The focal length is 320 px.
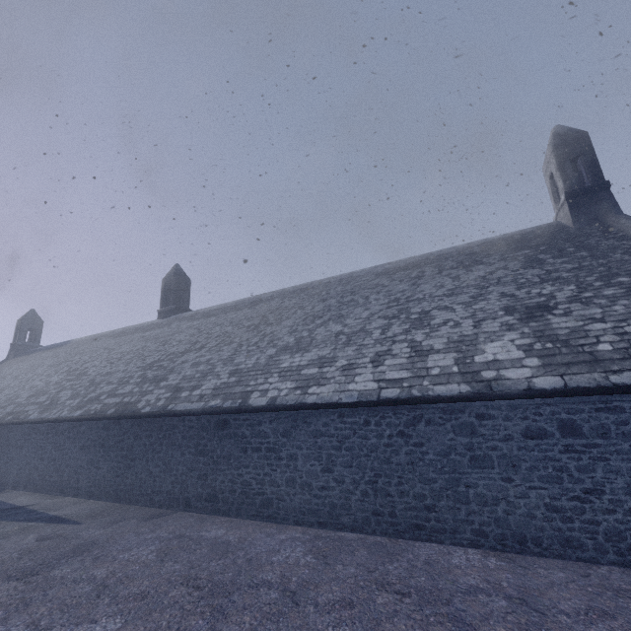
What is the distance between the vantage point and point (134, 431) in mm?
11055

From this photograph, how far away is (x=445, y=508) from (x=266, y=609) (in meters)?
3.83

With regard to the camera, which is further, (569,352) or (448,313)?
(448,313)

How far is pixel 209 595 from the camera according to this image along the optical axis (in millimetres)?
5020

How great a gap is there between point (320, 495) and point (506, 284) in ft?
26.3

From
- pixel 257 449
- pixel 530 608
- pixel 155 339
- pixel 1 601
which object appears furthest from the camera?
pixel 155 339

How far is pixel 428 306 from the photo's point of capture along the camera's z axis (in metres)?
10.1

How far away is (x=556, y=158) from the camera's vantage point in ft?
39.5

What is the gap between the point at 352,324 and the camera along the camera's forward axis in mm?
10891

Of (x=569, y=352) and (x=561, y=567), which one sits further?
(x=569, y=352)

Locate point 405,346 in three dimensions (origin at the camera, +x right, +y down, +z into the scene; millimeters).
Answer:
(2493, 858, 8719)

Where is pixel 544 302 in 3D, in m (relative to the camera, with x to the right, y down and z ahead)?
(5.97, -0.35, 8.21)

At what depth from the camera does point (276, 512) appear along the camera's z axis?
8.04m

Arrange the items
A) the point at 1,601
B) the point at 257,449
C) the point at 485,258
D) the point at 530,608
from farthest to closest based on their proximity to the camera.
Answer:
the point at 485,258
the point at 257,449
the point at 1,601
the point at 530,608

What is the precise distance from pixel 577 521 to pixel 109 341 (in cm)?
2504

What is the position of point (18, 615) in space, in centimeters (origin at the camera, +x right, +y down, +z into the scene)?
(-452, 456, 480)

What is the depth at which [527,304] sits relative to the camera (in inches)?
330

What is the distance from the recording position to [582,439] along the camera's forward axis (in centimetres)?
571

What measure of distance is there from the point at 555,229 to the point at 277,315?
11419mm

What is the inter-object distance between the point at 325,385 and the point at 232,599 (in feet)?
15.4

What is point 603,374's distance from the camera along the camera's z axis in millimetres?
5789

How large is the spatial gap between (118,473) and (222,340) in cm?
602

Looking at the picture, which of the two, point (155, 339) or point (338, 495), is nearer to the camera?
point (338, 495)
